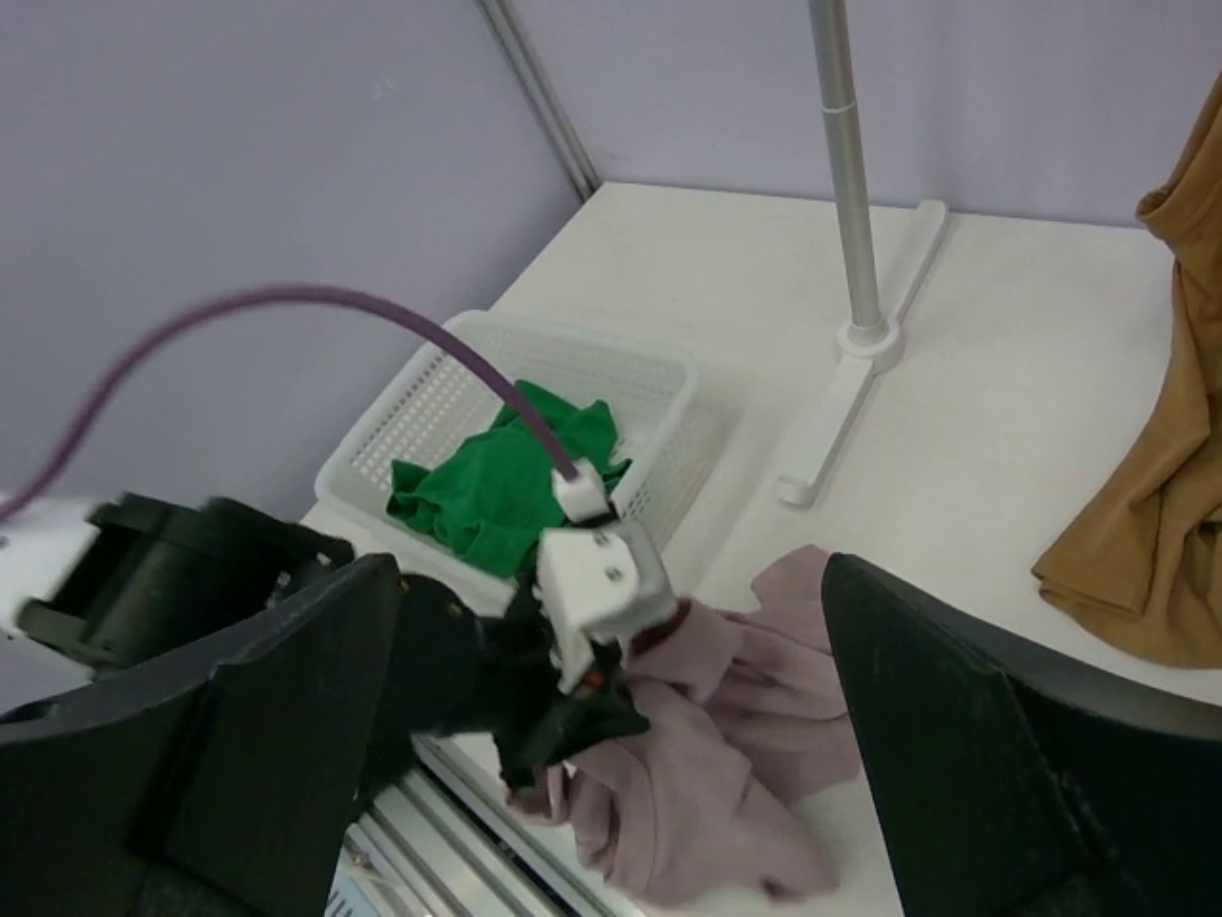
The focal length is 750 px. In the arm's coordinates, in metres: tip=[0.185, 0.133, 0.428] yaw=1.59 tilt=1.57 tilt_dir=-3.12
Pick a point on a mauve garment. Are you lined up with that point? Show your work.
Mauve garment: at (676, 810)
Spot straight below the gripper: (886, 911)
Gap right in the picture ≈ -0.094 m
Gap up in the picture ≈ 0.042 m
Picture right, in the arm's axes = (cos(yaw), sin(yaw)) = (cos(1.59), sin(1.59)) = (-0.019, 1.000)
Picture up, in the arm's axes = (-sin(yaw), cos(yaw)) = (-1.000, -0.019)
Move = gap right × picture right + gap up × picture up = -0.094 × (-0.019, 1.000) + 0.042 × (-1.000, -0.019) = (-0.040, -0.095) m
Goal = tip + move = (0.185, 0.133) + (-0.040, -0.095) = (0.145, 0.038) m
Distance to move = √((-0.040)² + (-0.095)²) = 0.103 m
Lined up (within 0.02 m)? 0.103 ≥ 0.02, so no
